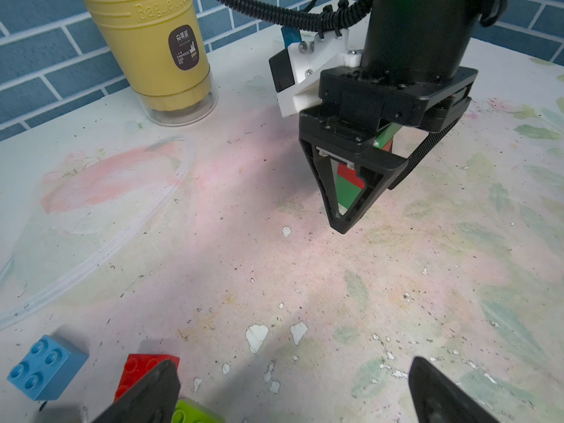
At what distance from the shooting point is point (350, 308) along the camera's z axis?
0.20 meters

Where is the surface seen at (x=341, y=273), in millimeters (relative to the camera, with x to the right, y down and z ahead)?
(56, 54, 216)

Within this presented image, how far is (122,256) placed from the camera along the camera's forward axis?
24.6 centimetres

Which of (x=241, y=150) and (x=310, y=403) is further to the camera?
(x=241, y=150)

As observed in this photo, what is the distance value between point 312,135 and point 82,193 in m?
0.31

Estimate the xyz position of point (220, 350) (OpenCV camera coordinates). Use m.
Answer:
(-0.050, 0.105, 0.189)

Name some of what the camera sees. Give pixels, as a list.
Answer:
- loose red brick [143,367]

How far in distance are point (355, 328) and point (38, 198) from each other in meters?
0.39

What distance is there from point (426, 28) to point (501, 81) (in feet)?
1.32

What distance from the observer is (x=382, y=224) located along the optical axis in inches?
9.52

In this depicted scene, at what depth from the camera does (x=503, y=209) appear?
0.24 meters

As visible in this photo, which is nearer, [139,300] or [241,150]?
[139,300]

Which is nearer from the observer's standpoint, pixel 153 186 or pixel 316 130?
pixel 316 130

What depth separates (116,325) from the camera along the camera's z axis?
0.683 ft

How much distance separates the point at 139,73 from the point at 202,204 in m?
0.17

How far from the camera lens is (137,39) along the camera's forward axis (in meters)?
0.28

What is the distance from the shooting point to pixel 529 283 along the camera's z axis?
0.20 m

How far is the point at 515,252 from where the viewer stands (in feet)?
0.70
